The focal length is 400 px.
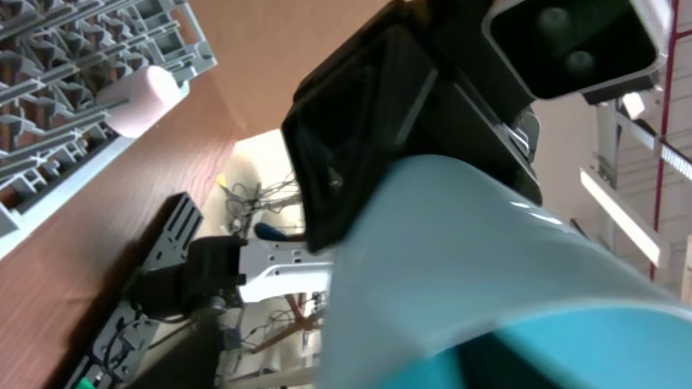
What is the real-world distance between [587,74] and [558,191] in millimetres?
4267

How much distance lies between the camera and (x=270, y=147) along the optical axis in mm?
3096

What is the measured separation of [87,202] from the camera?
0.478m

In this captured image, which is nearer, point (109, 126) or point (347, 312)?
point (347, 312)

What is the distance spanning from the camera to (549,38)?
13.2cm

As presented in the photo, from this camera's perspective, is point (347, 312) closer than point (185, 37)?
Yes

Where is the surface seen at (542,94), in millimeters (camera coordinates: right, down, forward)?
(73, -37, 149)

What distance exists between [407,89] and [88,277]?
474 millimetres

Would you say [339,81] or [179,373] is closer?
[179,373]

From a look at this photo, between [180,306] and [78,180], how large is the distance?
0.607ft

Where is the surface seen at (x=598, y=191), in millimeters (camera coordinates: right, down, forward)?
(2267, -29, 3586)

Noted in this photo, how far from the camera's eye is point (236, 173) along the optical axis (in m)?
2.764

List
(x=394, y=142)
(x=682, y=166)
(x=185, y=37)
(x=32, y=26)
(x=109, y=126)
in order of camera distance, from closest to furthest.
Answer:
(x=394, y=142) → (x=32, y=26) → (x=109, y=126) → (x=185, y=37) → (x=682, y=166)

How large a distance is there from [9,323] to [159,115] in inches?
11.38

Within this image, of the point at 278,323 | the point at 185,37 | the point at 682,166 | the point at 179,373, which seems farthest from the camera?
the point at 682,166

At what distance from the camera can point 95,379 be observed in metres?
0.416

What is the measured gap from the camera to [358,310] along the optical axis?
8.5 centimetres

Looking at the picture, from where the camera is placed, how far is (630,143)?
10.817ft

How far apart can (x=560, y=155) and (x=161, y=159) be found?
383.6cm

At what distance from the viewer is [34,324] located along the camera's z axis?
1.255ft

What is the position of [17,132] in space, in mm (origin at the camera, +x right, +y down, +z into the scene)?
(-333, -63, 391)

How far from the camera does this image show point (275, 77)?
0.885m

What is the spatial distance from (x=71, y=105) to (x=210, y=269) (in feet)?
0.885
